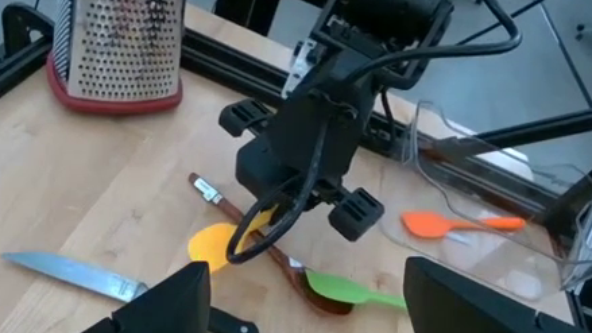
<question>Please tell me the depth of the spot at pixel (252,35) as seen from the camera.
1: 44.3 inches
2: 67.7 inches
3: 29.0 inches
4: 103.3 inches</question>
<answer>3: 29.0 inches</answer>
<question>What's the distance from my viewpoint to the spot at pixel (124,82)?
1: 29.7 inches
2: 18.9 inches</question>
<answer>2: 18.9 inches</answer>
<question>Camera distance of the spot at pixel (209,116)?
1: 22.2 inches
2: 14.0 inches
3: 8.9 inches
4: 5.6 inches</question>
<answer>1: 22.2 inches</answer>
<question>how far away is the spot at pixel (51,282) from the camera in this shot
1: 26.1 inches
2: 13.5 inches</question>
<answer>2: 13.5 inches</answer>
